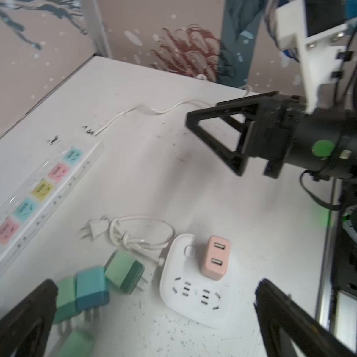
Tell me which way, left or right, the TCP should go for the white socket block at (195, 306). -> right
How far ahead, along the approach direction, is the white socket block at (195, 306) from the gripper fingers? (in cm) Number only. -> 9.6
